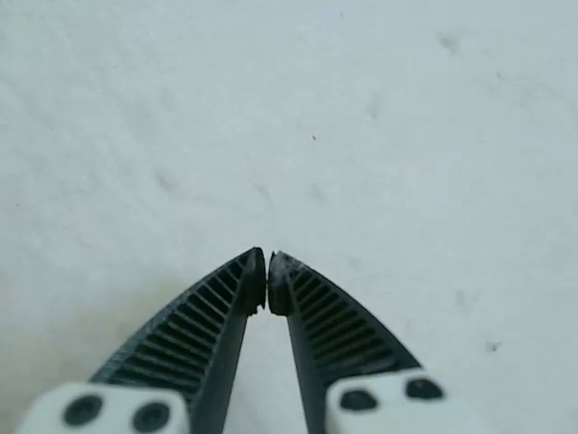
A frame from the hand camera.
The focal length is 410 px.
which farther the point at (497,270) vs the point at (246,264): The point at (497,270).
front-most of the point at (27,250), the point at (396,169): The point at (27,250).
depth diff the point at (306,168) - the point at (105,251): 0.026 metres.
camera range to the point at (79,92): 0.185 metres.
measured distance the point at (306,168) to the point at (105,251): 0.094 metres.
the point at (396,169) / the point at (79,92) distance: 0.152 metres.
